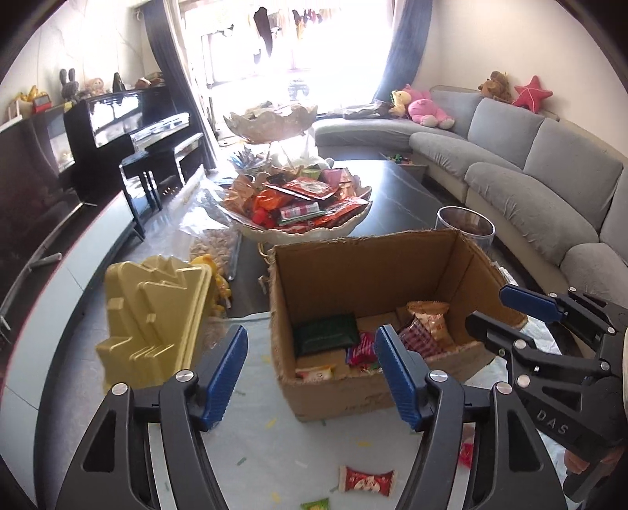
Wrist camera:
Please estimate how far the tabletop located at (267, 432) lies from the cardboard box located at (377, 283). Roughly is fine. 231 millimetres.
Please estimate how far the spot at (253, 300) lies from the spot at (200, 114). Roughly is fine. 2336 millimetres.
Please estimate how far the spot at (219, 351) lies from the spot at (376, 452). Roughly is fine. 240 millimetres.
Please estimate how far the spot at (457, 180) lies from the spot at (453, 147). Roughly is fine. 219 millimetres.
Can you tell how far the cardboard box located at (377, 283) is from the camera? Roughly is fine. 297 millimetres.
